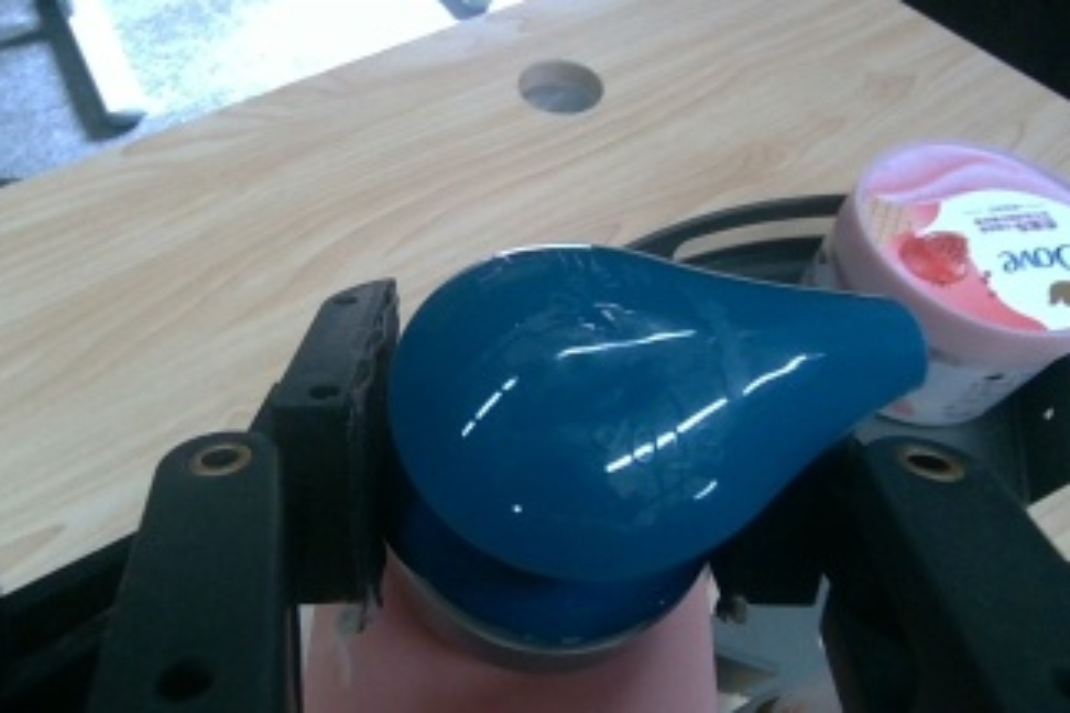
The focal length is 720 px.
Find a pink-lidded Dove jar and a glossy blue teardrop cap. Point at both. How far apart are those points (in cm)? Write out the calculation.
Pink-lidded Dove jar: pixel (969, 239), depth ≈ 25.8 cm
Glossy blue teardrop cap: pixel (622, 387), depth ≈ 7.1 cm
Difference across the image ≈ 17.1 cm
Depth difference = 25.8 - 7.1 = 18.7 cm
Distance = √(difference across the image² + depth difference²) = √(17.1² + 18.7²) = 25.3 cm
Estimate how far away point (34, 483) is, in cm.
27.7
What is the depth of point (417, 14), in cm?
150.5
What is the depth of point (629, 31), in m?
0.45
